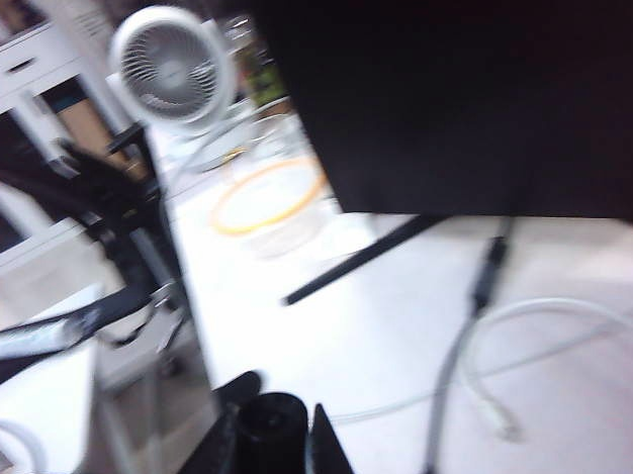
Prompt: Is the spot at pixel (602, 21) out past 200 millimeters from the camera?
A: Yes
B: No
Response: A

Prompt: How far from the spot at pixel (532, 371) is the spot at pixel (602, 21)?
A: 253 millimeters
B: 457 millimeters
Response: A

Prompt: Find out if the spot at pixel (532, 371) is farther than 200 millimeters from the camera
A: Yes
B: No
Response: A

Prompt: Find the distance between the spot at pixel (58, 48) and the spot at pixel (508, 310).
A: 4322 millimeters
B: 2895 millimeters
C: 6453 millimeters
D: 9635 millimeters
Response: B

Prompt: Which sits in front relative to the camera, the spot at pixel (58, 48) or the spot at pixel (269, 404)?
A: the spot at pixel (269, 404)
B: the spot at pixel (58, 48)
Response: A

